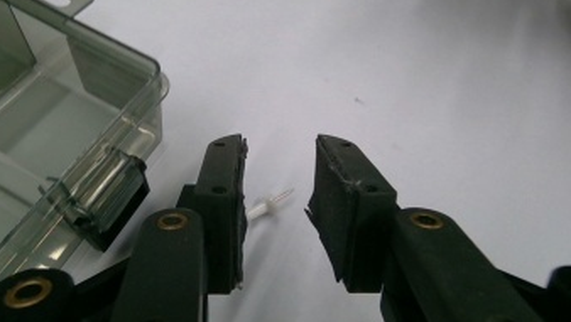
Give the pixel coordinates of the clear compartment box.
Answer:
(0, 134)

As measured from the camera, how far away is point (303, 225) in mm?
141

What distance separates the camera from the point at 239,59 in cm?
17.5

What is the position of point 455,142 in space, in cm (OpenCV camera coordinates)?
(8.1, -0.9, 18.3)

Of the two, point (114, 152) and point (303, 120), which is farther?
point (303, 120)

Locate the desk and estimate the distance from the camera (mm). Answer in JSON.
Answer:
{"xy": [440, 66], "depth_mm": 209}

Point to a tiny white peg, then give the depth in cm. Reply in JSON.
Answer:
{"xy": [271, 203], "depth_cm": 14.2}

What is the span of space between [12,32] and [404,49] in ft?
0.607

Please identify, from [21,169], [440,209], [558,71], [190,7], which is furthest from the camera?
[558,71]

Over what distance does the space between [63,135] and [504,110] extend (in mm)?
214

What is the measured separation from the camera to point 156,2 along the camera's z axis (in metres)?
0.179

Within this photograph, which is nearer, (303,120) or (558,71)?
(303,120)

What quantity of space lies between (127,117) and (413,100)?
0.465 feet

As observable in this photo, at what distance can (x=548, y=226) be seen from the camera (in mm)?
172

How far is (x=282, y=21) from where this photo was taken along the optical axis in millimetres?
195

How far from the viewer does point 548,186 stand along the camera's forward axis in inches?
7.26

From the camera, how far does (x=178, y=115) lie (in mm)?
151

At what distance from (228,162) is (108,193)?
0.130 ft

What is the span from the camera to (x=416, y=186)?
0.165m

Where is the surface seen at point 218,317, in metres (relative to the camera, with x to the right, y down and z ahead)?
(-0.022, 0.051, 0.117)
